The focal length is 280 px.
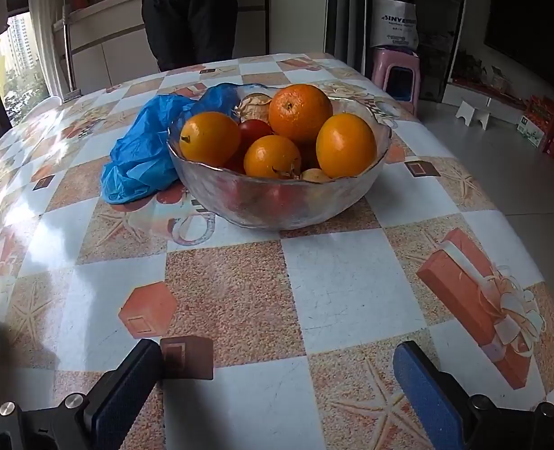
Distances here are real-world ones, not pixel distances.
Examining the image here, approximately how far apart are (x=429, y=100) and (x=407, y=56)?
2.415 ft

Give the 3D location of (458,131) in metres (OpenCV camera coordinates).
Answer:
(1.259, -0.702, 1.575)

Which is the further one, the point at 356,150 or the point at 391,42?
the point at 391,42

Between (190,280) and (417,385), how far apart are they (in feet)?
0.368

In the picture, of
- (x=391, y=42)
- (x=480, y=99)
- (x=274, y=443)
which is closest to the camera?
(x=274, y=443)

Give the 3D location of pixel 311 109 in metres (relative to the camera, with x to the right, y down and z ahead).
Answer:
(0.019, -0.066, 0.147)

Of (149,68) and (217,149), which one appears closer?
(217,149)

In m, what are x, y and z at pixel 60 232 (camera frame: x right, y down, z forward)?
(-0.159, -0.001, 0.158)

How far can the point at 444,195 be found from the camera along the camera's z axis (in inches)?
6.79

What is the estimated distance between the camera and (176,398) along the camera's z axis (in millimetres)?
92

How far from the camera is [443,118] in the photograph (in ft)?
5.609

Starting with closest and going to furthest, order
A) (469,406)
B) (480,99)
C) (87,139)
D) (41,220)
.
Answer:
1. (469,406)
2. (41,220)
3. (87,139)
4. (480,99)

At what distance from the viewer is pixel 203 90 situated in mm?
334

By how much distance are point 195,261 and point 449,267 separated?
140mm

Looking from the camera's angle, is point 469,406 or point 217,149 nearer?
point 469,406

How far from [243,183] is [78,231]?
0.136 meters

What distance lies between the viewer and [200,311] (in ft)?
0.396

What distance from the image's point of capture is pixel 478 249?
14.0cm

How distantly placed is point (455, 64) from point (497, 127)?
726 mm

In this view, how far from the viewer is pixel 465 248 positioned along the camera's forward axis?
0.463ft

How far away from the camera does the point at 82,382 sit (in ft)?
0.297

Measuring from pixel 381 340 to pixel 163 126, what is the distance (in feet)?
0.635

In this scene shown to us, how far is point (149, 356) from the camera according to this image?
0.292ft
